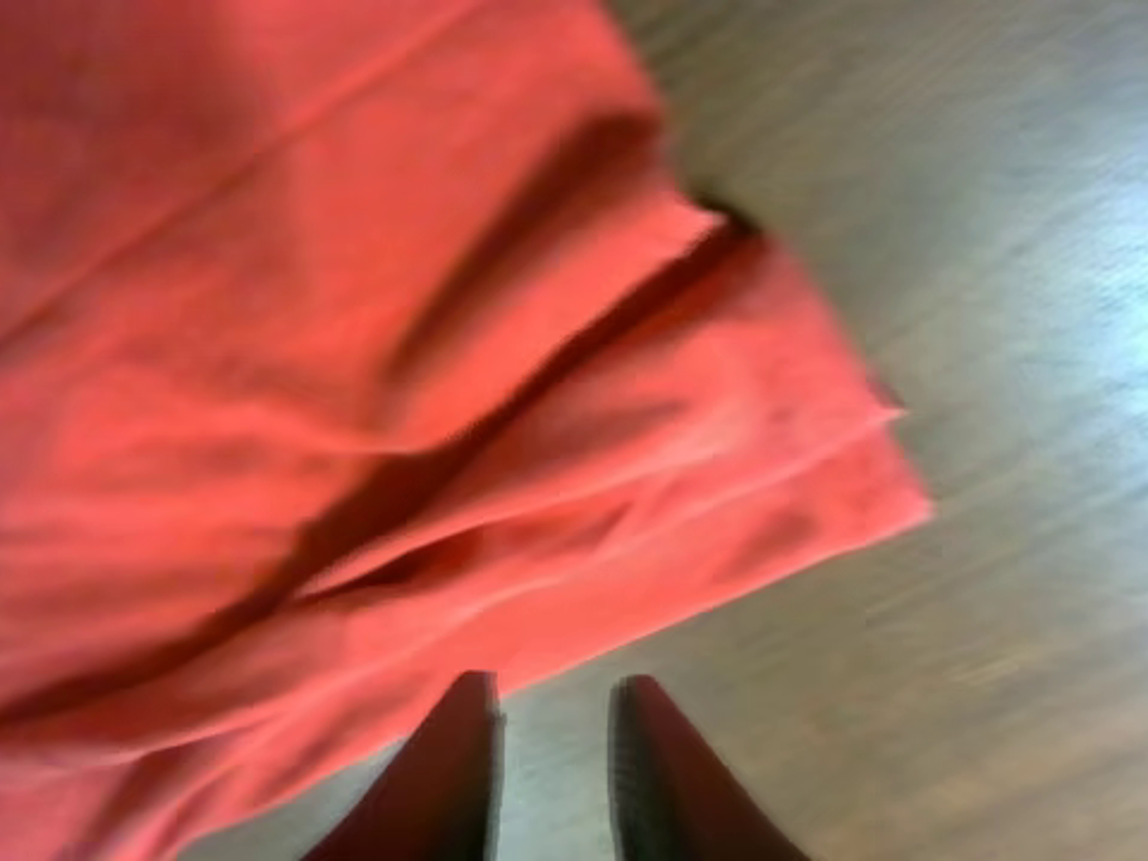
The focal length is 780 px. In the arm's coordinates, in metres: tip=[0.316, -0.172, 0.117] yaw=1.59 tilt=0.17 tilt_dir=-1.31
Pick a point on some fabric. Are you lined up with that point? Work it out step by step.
Fabric: at (316, 407)
Spot straight below the gripper: (632, 357)
Gap right in the picture ≈ -0.091 m
Gap up in the picture ≈ -0.024 m
Picture right, in the arm's axes = (cos(yaw), sin(yaw)) = (cos(1.59), sin(1.59)) = (-0.019, 1.000)
Picture up, in the arm's axes = (-sin(yaw), cos(yaw)) = (-1.000, -0.019)
Move = gap right · picture right + gap up · picture up = -0.091 · (-0.019, 1.000) + (-0.024) · (-1.000, -0.019) = (0.026, -0.091) m
Target = tip + move = (0.316, -0.172) + (0.026, -0.091) = (0.342, -0.263) m
Length of the move = √(0.026² + (-0.091)²) = 0.095 m
Lined up (within 0.02 m)? 0.095 ≥ 0.02, so no
